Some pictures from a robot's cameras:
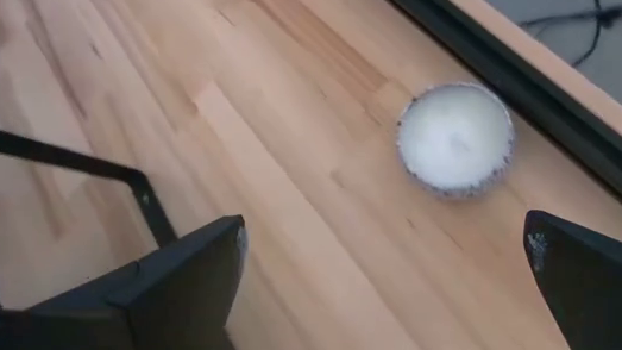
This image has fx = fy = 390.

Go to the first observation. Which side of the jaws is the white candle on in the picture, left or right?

right

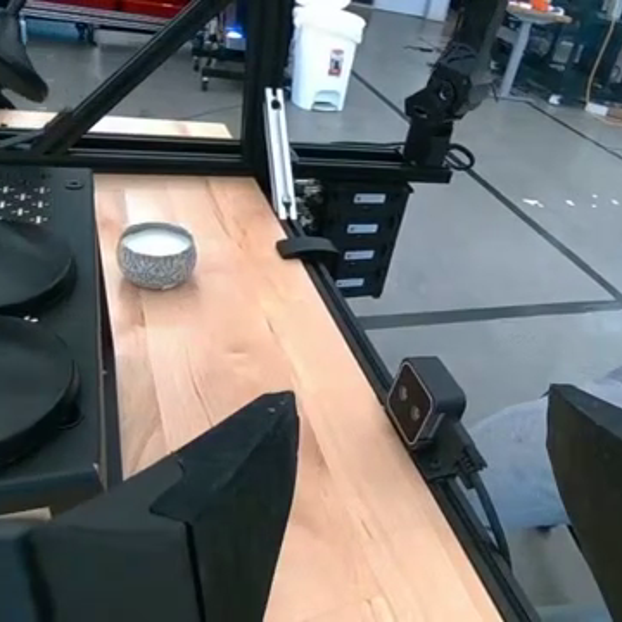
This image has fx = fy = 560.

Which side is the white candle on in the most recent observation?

left

